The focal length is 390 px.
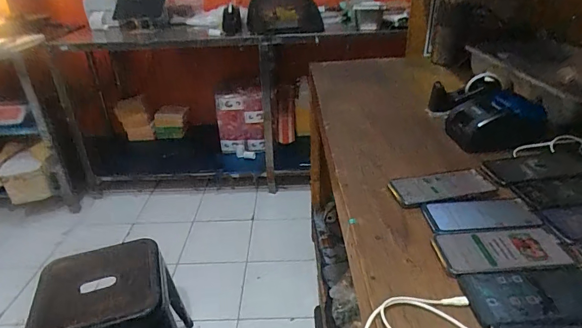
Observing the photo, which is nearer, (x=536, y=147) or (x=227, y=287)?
(x=536, y=147)

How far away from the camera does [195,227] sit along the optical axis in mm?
1827

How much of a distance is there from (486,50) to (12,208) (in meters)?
1.915

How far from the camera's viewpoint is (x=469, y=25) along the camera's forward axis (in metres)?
1.054

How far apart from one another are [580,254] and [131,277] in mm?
924

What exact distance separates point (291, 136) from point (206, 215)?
2.110 ft

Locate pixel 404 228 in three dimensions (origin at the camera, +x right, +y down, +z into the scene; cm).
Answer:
(17.2, 9.7, 58.5)

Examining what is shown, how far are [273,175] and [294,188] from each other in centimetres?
13.1

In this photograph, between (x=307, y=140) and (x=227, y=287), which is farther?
(x=307, y=140)

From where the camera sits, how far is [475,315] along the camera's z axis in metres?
0.438

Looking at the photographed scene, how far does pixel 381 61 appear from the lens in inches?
50.93

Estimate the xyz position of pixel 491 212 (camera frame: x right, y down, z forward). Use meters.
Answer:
(0.304, 0.074, 0.586)

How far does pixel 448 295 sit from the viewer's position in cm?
46.6

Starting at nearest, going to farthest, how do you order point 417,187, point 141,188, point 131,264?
point 417,187 → point 131,264 → point 141,188

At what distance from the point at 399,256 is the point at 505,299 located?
0.437 ft

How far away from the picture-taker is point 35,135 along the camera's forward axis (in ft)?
5.177

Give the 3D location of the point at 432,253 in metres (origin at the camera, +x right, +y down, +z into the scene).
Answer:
(0.194, 0.122, 0.530)

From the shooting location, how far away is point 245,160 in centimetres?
203.2

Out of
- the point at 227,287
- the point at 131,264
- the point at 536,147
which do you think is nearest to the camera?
the point at 536,147

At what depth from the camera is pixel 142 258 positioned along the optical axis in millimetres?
1002

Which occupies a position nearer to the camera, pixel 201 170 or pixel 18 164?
pixel 18 164

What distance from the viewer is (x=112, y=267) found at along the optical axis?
0.994m

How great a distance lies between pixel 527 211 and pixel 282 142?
5.358ft
